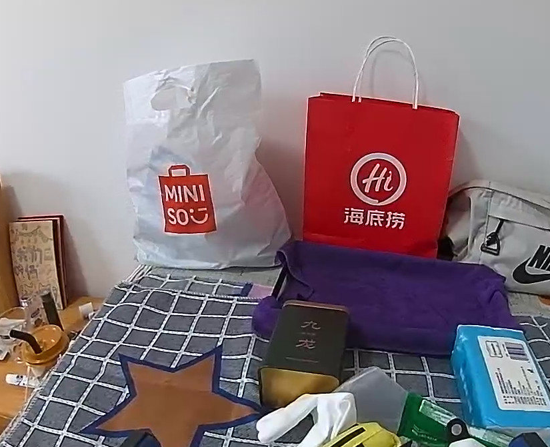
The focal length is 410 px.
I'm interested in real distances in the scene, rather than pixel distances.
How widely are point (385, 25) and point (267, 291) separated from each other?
1.617 ft

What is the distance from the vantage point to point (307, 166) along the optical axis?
2.084 feet

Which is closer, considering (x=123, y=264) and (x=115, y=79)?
(x=115, y=79)

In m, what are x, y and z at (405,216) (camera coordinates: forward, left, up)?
(0.630, -0.204, 0.016)

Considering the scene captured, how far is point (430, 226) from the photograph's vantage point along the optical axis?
0.629 metres

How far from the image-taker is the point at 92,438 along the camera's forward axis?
1.117 ft

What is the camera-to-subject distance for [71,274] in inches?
36.01

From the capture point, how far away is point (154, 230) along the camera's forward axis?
0.631 meters

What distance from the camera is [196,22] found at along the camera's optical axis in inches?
26.90

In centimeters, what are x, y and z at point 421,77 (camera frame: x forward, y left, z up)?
(66.3, -24.4, 26.9)

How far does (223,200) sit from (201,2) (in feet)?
1.296

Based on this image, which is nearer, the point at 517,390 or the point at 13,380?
the point at 517,390

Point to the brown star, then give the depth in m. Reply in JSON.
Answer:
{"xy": [172, 405], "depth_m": 0.389}

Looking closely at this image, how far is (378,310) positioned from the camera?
0.549 m

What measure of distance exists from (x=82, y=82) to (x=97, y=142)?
0.135 m

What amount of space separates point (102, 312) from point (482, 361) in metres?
0.495

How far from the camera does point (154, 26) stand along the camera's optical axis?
0.693 meters

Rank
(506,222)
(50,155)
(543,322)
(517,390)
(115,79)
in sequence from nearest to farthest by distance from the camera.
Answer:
(517,390) < (543,322) < (506,222) < (115,79) < (50,155)
